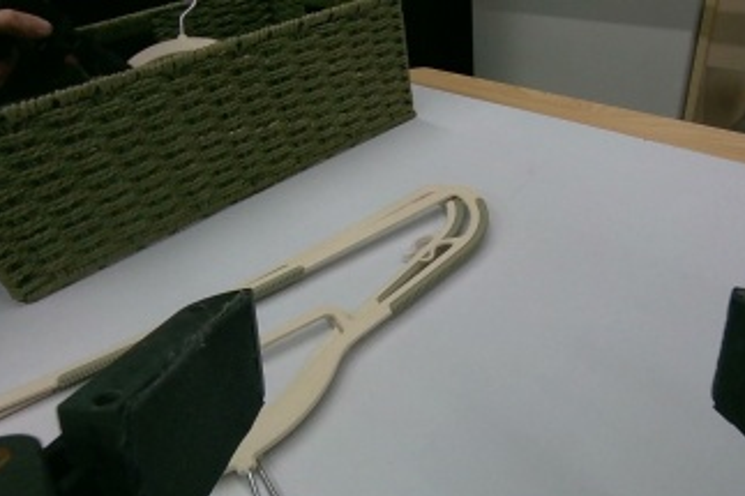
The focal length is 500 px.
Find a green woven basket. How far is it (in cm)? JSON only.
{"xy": [98, 164], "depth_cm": 34.3}
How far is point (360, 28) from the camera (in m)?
0.439
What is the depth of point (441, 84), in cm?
60.7
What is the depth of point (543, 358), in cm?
25.7
